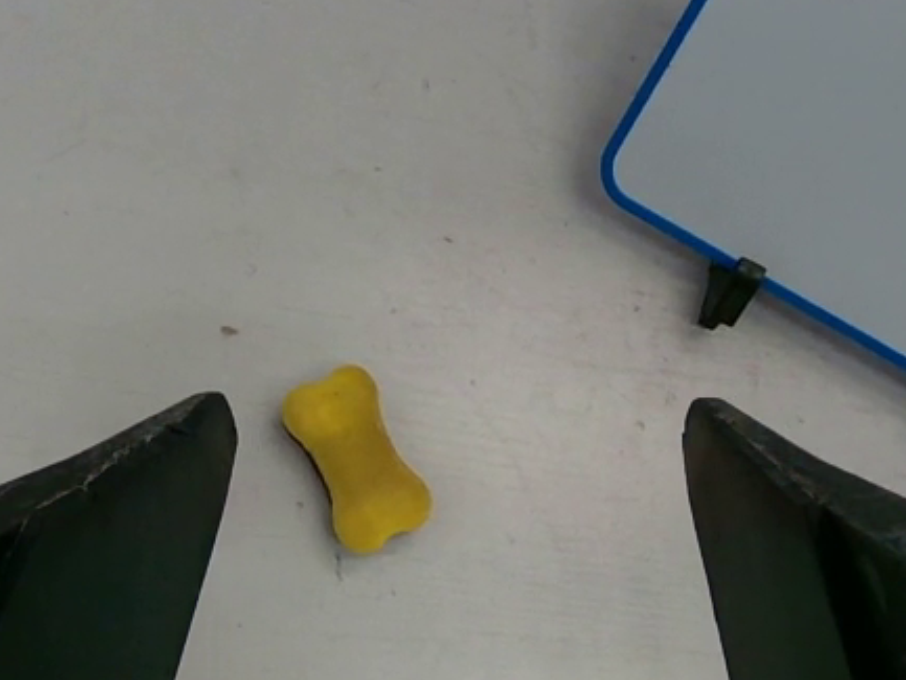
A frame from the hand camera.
<question>Which side of the fingers is the small yellow eraser on, and how far over? Tell me briefly.</question>
<answer>Close to 5.7 centimeters to the left.</answer>
<question>Is 20 centimeters more than the distance from the fingertips to the whiteboard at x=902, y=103? (yes/no)</question>
<answer>no</answer>
<question>After a 21 centimeters push forward along its pointing axis, is the end effector still shy of the small yellow eraser? (yes/no)</question>
<answer>no</answer>
